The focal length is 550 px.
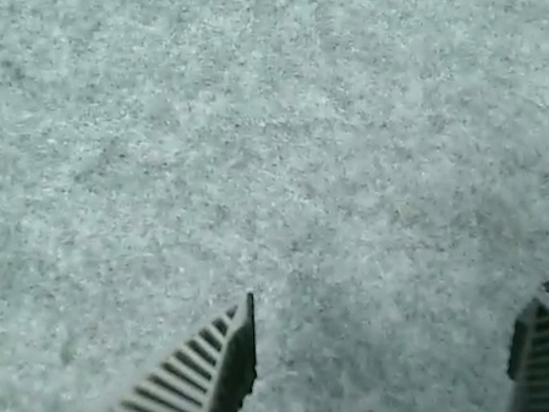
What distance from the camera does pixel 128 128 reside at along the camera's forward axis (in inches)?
7.68

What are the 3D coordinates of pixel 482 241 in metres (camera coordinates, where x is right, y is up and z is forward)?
(0.069, -0.012, 0.179)

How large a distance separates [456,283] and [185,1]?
0.14m

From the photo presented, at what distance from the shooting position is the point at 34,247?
0.593 ft

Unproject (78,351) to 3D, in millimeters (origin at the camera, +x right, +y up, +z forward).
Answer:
(-58, -44, 169)

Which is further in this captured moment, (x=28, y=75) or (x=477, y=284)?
(x=28, y=75)

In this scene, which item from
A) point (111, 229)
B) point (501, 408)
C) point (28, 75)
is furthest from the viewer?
point (28, 75)

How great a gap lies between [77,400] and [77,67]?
114mm

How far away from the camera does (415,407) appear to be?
161mm

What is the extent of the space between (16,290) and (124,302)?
33mm

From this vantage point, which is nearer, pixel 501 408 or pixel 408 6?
pixel 501 408

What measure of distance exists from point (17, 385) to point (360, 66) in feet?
0.50

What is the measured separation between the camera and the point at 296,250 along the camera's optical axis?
179 mm

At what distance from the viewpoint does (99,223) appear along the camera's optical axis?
0.601ft

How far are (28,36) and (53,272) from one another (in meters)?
0.09

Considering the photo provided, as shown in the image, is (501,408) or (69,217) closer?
(501,408)

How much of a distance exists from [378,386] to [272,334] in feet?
0.12

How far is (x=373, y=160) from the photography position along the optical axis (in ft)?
0.62

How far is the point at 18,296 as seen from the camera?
0.17 meters

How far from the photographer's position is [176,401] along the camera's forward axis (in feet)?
0.30

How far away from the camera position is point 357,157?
19.0 cm

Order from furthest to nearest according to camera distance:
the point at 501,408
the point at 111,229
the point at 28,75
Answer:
the point at 28,75 > the point at 111,229 > the point at 501,408

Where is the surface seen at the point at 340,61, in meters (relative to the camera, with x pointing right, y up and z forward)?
(0.024, 0.053, 0.204)
